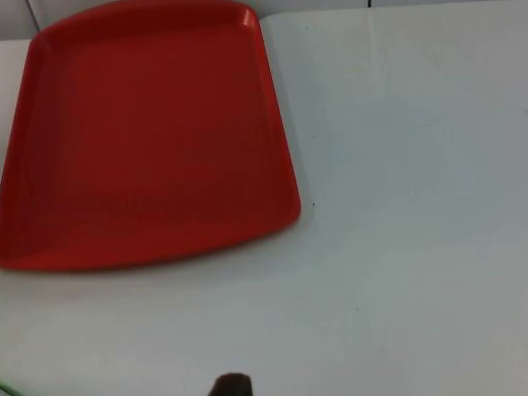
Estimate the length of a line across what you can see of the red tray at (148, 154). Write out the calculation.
Actual size ~ 25.5 cm
Edges: (7, 152), (277, 108)
Size in pixels = sqrt((277 - 7)**2 + (152 - 108)**2) = 274 px
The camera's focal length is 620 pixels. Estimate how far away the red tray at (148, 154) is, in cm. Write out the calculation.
Depth = focal length * actual size / size in pixels = 620 * 25.5 / 274 = 57.7 cm
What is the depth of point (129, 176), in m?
0.563
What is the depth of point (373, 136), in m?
0.578
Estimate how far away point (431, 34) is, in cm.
67.8
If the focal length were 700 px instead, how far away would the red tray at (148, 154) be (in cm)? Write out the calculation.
Depth = focal length * actual size / size in pixels = 700 * 25.5 / 274 = 65.1 cm
